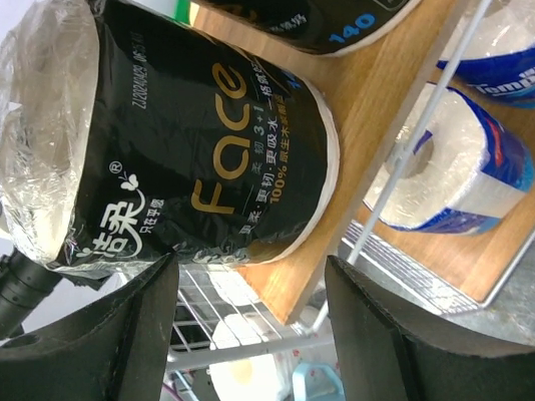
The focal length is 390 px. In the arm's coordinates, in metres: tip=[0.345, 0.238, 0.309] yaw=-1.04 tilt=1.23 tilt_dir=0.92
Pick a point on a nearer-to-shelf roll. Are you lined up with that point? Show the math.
Nearer-to-shelf roll: pixel (143, 140)
Going straight down, the gripper lands at: (489, 274)
Error right in the picture ≈ 0.004 m
Error up in the picture ≈ 0.036 m
Picture right, in the arm's axes = (cos(yaw), sin(yaw)) = (cos(-1.04), sin(-1.04)) = (0.506, -0.862)
Picture up, in the arm's axes = (-sin(yaw), cos(yaw)) = (0.862, 0.506)
Move = error right × picture right + error up × picture up = 0.004 × (0.506, -0.862) + 0.036 × (0.862, 0.506) = (0.033, 0.015) m
Goal = tip + move = (0.345, 0.238) + (0.033, 0.015) = (0.378, 0.253) m
Length of the move = √(0.033² + 0.015²) = 0.036 m
Lined up (within 0.02 m)? 0.036 ≥ 0.02, so no
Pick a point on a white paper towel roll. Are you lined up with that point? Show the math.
White paper towel roll: pixel (250, 386)
Going straight down, the gripper lands at: (489, 274)
Error right in the picture ≈ -0.205 m
Error up in the picture ≈ -0.110 m
Picture right, in the arm's axes = (cos(yaw), sin(yaw)) = (cos(-1.04), sin(-1.04)) = (0.506, -0.862)
Picture up, in the arm's axes = (-sin(yaw), cos(yaw)) = (0.862, 0.506)
Move = error right × picture right + error up × picture up = -0.205 × (0.506, -0.862) + (-0.110) × (0.862, 0.506) = (-0.199, 0.121) m
Goal = tip + move = (0.345, 0.238) + (-0.199, 0.121) = (0.146, 0.359) m
Length of the move = √((-0.199)² + 0.121²) = 0.233 m
Lined up (within 0.02 m)? 0.233 ≥ 0.02, so no
